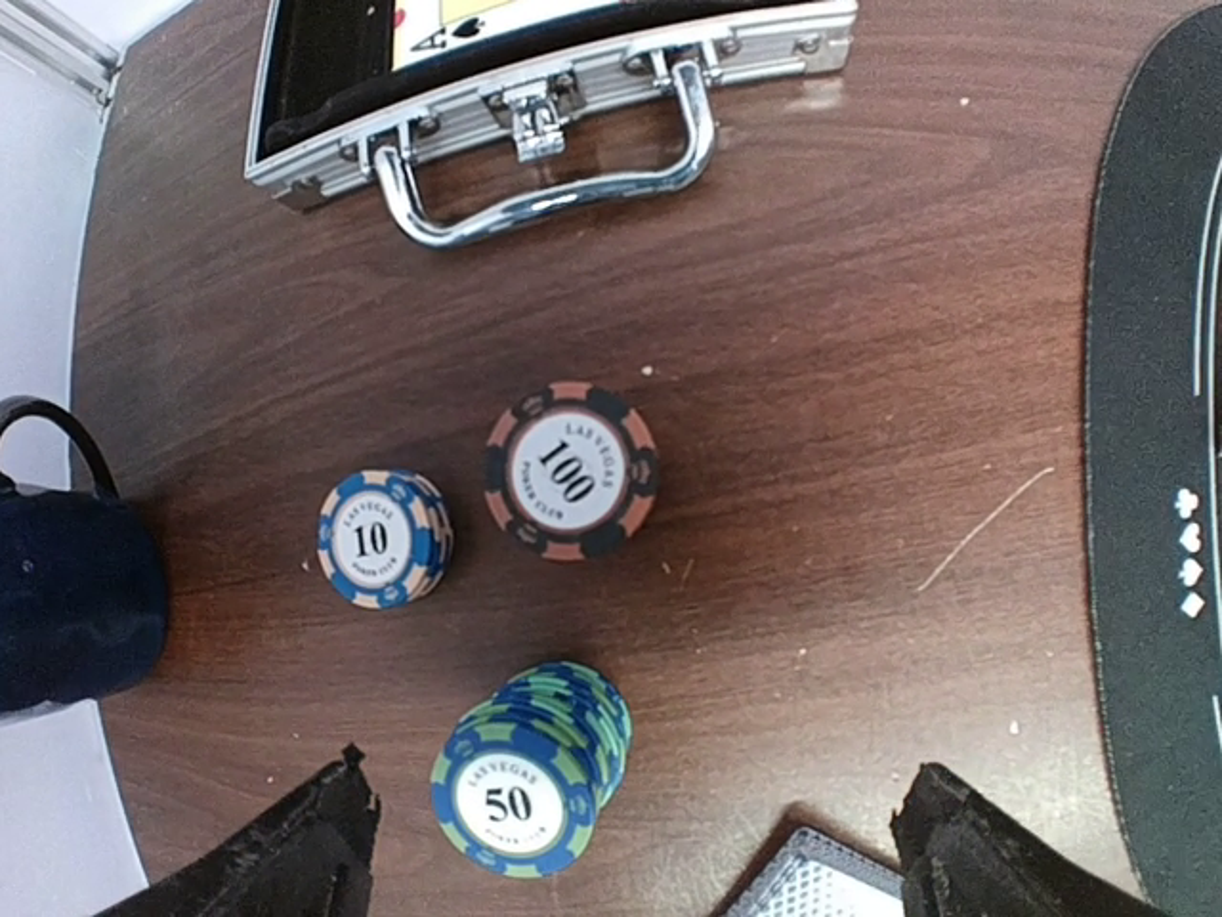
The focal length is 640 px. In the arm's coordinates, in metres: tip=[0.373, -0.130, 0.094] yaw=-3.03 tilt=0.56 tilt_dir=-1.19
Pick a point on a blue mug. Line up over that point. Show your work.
Blue mug: at (83, 572)
Spot straight below the gripper: (682, 698)
Gap right in the picture ≈ -0.200 m
Gap up in the picture ≈ 0.027 m
Picture right, in the arm's axes = (cos(yaw), sin(yaw)) = (cos(-3.03), sin(-3.03)) = (-0.994, -0.111)
Picture up, in the arm's axes = (-sin(yaw), cos(yaw)) = (0.111, -0.994)
Move = gap right × picture right + gap up × picture up = -0.200 × (-0.994, -0.111) + 0.027 × (0.111, -0.994) = (0.202, -0.005) m
Target = tip + move = (0.373, -0.130) + (0.202, -0.005) = (0.575, -0.135) m
Distance to move = √(0.202² + (-0.005)²) = 0.202 m
Lined up to begin with (within 0.02 m)? 0.202 ≥ 0.02, so no
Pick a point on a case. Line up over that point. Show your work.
Case: at (375, 90)
Spot straight below the gripper: (682, 698)
Gap right in the picture ≈ -0.090 m
Gap up in the picture ≈ 0.180 m
Picture right, in the arm's axes = (cos(yaw), sin(yaw)) = (cos(-3.03), sin(-3.03)) = (-0.994, -0.111)
Picture up, in the arm's axes = (-sin(yaw), cos(yaw)) = (0.111, -0.994)
Move = gap right × picture right + gap up × picture up = -0.090 × (-0.994, -0.111) + 0.180 × (0.111, -0.994) = (0.109, -0.169) m
Target = tip + move = (0.373, -0.130) + (0.109, -0.169) = (0.482, -0.299) m
Distance to move = √(0.109² + (-0.169)²) = 0.201 m
Lined up to begin with (within 0.02 m)? 0.201 ≥ 0.02, so no
